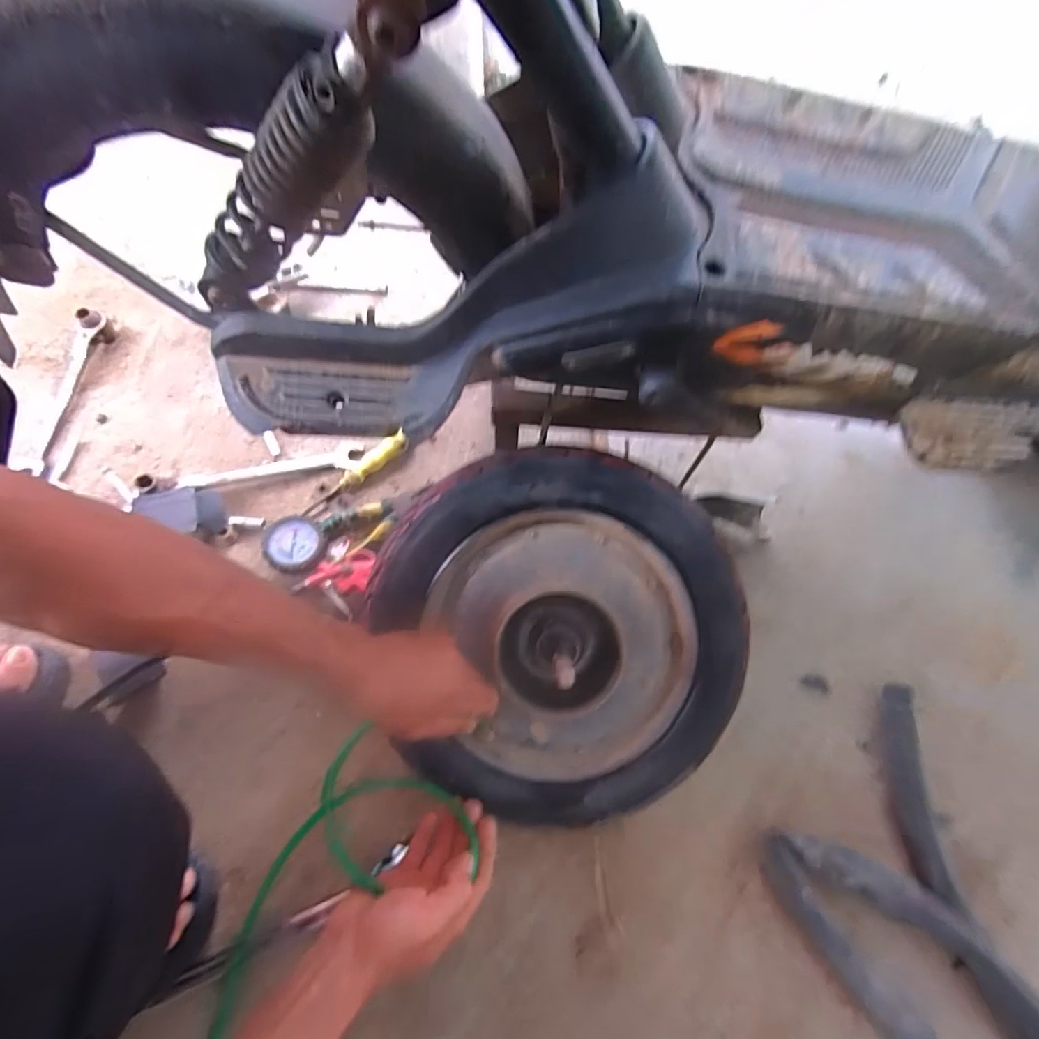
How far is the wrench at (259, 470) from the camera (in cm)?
69.4
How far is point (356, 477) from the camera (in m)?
0.68
